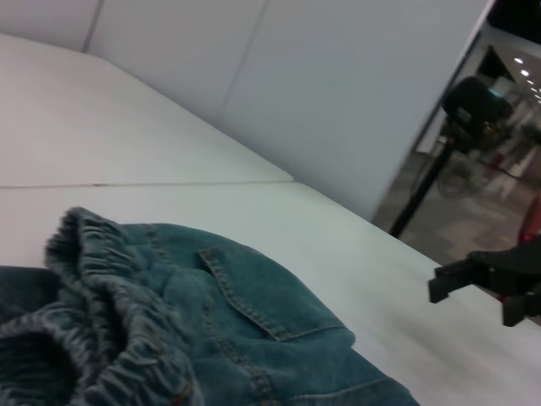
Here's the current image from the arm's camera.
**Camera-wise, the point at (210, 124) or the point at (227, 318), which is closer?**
The point at (227, 318).

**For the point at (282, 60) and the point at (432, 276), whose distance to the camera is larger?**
The point at (282, 60).

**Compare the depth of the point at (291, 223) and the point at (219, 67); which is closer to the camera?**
The point at (291, 223).

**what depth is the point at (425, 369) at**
Around 49.3 centimetres.

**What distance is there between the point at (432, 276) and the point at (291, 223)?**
Around 21.9 centimetres.

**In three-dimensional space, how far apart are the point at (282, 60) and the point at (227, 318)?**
Around 72.2 centimetres.

